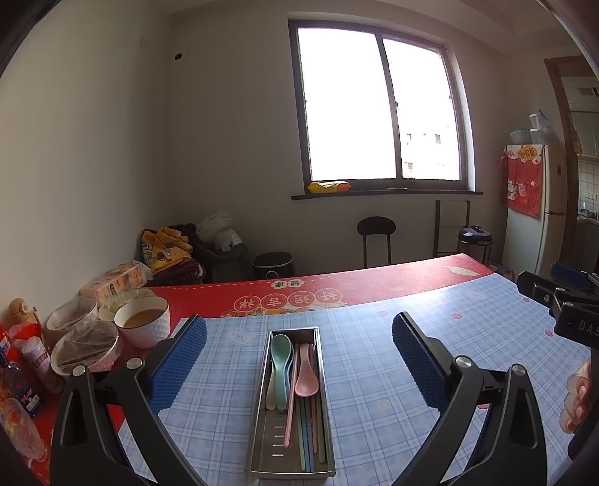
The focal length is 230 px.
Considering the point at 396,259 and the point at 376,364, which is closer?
the point at 376,364

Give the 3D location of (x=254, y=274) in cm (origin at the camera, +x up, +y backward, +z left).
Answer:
(-14.2, -127.2, 23.9)

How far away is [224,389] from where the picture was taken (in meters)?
0.31

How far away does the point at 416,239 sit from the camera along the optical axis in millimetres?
1479

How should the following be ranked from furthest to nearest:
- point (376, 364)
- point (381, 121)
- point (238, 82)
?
point (381, 121), point (238, 82), point (376, 364)

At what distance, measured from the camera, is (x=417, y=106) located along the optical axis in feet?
4.45

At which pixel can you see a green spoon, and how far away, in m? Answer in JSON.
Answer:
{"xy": [280, 353], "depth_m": 0.363}

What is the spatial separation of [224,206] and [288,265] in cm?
52.9

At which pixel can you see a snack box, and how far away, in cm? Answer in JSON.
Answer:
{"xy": [112, 280], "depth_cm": 56.7}

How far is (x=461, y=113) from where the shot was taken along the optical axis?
1.33m

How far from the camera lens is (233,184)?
1.31 m

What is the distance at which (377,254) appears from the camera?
4.736ft

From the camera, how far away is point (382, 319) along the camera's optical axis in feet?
1.53

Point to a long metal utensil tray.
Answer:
[261, 458]

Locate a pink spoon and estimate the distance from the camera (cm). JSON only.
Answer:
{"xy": [306, 381], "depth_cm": 30.9}

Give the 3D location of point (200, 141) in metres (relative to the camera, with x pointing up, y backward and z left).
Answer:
(0.663, -1.220, 0.594)

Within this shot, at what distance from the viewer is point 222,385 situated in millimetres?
323

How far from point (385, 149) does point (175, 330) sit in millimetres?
1601

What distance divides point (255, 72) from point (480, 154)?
1.79 m

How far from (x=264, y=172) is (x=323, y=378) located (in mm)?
1225

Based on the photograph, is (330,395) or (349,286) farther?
(349,286)
